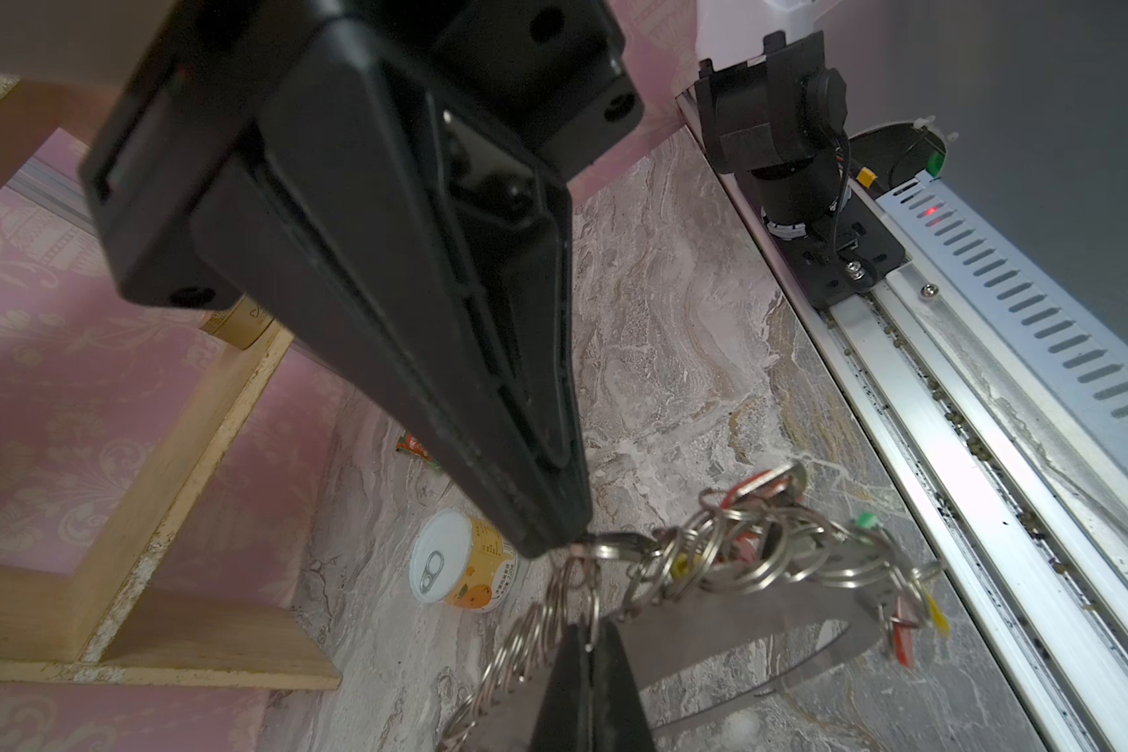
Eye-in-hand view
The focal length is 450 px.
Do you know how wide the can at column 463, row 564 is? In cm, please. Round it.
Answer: 10
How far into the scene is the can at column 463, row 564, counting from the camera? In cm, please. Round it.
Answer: 37
